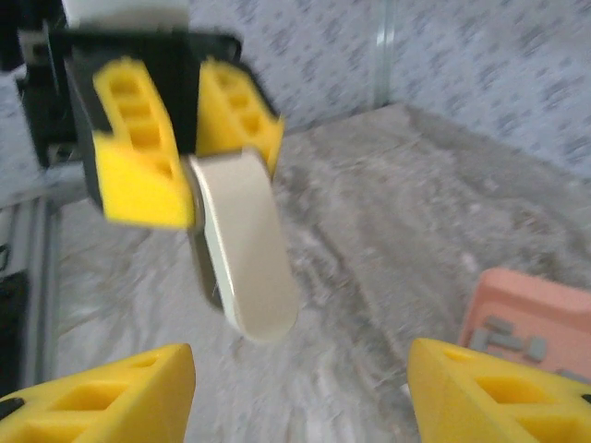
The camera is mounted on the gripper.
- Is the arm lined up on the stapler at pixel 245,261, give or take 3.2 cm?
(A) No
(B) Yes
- B
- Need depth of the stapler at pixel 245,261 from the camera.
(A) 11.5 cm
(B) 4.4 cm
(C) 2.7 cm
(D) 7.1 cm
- A
